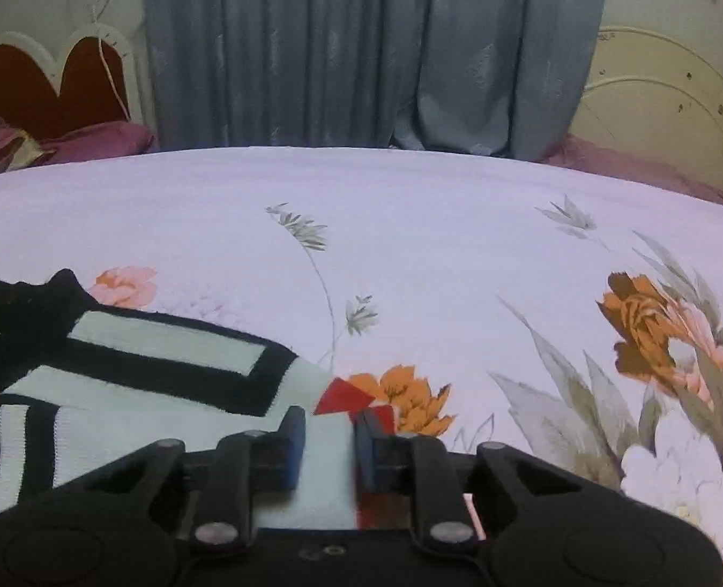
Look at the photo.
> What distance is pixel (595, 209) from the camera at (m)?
It's about 0.352 m away.
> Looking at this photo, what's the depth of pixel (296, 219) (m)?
That's 0.294 m.
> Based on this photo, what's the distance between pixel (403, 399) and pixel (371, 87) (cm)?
Estimated: 127.4 cm.
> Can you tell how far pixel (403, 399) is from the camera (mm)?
I'd say 181 mm.
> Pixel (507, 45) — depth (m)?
It's roughly 1.022 m from the lens.
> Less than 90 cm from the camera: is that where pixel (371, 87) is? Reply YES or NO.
NO.
